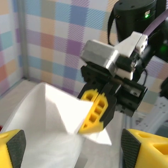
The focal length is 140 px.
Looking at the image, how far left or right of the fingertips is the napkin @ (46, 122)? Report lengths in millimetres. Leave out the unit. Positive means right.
-27
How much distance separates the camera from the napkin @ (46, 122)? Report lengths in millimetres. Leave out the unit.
142
